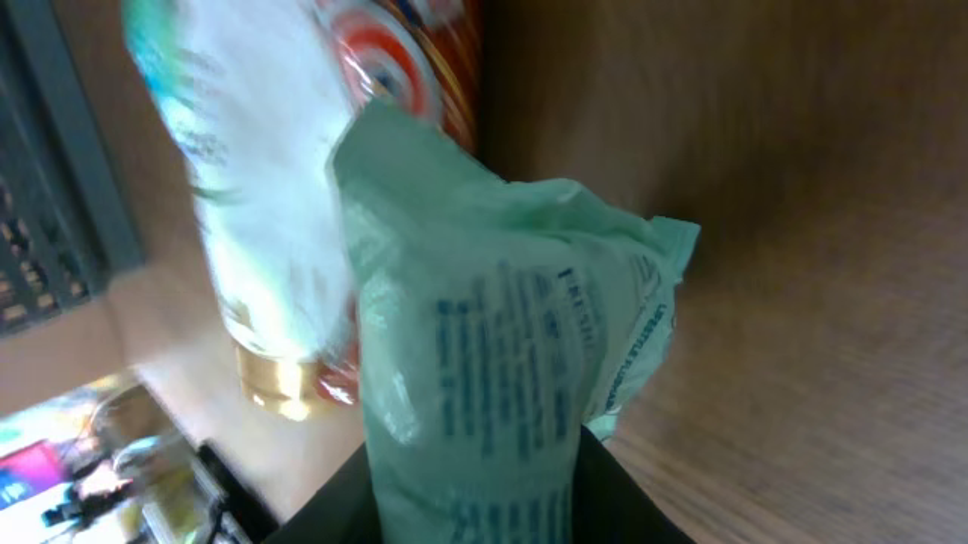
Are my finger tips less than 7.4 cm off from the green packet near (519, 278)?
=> yes
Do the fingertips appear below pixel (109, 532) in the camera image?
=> no
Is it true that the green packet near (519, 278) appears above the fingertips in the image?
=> yes
